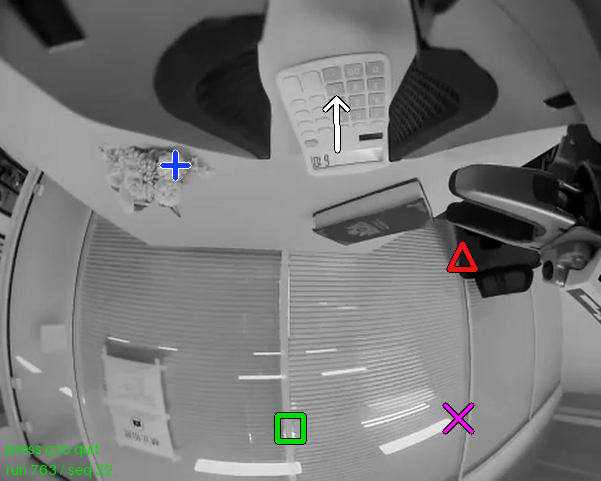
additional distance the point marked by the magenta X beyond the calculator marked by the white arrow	0.473 metres
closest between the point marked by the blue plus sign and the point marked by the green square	The point marked by the blue plus sign
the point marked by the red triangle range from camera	0.914 metres
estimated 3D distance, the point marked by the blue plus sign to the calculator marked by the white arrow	0.254 metres
